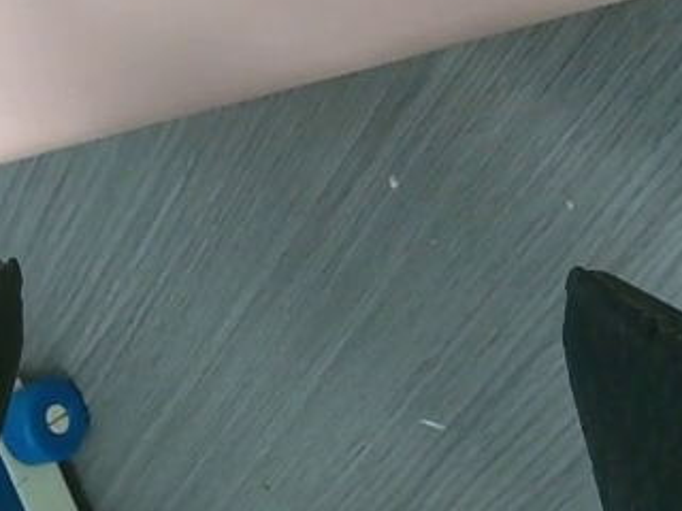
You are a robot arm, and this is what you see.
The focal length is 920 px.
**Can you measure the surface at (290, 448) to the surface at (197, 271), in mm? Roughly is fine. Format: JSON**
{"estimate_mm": 61}

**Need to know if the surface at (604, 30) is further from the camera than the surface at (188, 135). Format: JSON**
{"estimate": false}

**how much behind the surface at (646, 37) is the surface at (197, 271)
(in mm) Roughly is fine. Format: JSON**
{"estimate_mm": 74}

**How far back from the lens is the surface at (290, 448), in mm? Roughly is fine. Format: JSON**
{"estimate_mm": 285}

